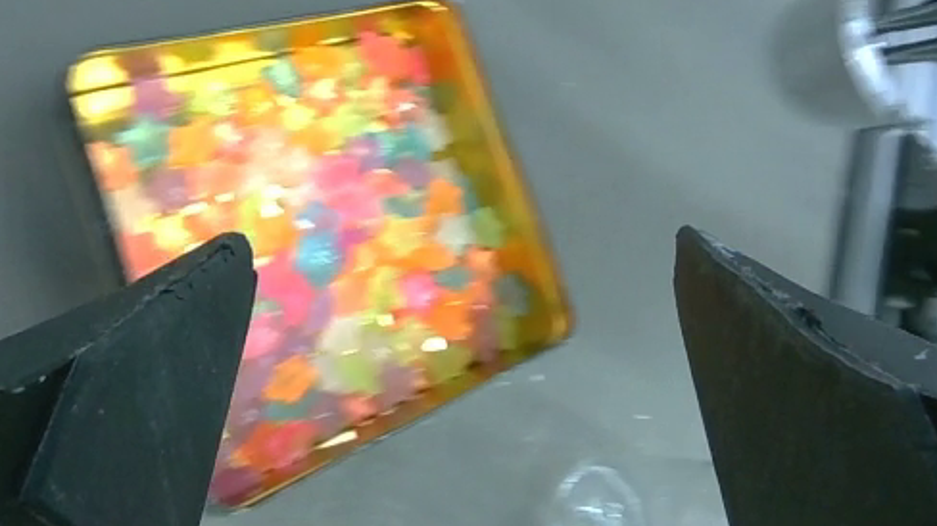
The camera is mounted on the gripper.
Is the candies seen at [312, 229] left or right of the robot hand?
Left, I think.

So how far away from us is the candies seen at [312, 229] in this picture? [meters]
Estimated at 0.327 m.

